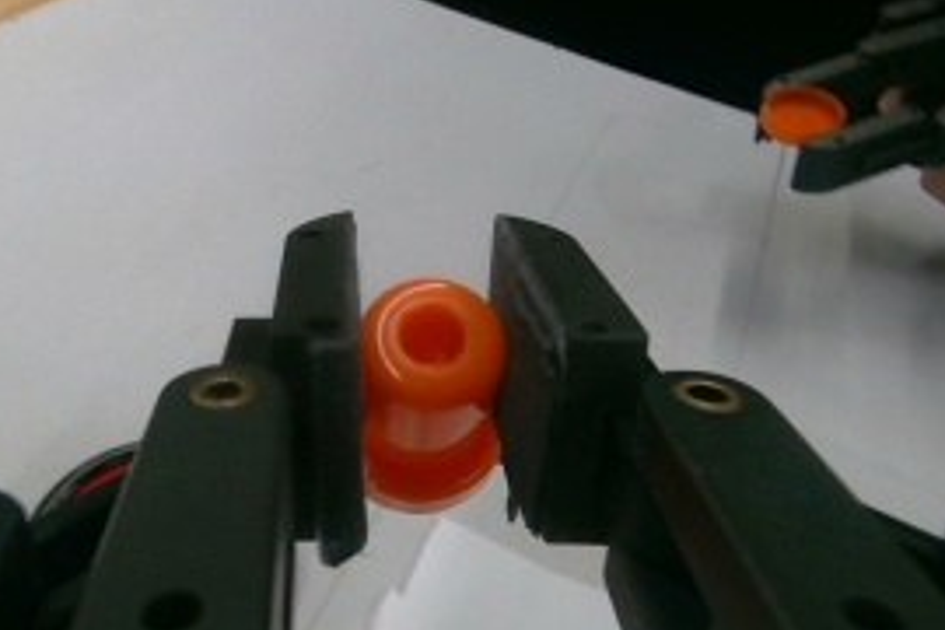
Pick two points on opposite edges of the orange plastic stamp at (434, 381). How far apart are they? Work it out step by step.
Real size ≈ 3.0 cm
Endpoints: (434, 281), (434, 509)
Apparent size = 509 - 281 = 228 px
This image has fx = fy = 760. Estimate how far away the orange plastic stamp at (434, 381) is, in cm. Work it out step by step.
Distance from the camera = focal length · real size / apparent size = 760 · 3.0 / 228 = 10.0 cm
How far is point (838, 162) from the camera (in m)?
0.262
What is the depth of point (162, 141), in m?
0.338
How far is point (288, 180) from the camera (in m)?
0.333
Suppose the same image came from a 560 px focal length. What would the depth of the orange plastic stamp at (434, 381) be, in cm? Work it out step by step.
Distance from the camera = focal length · real size / apparent size = 560 · 3.0 / 228 = 7.4 cm
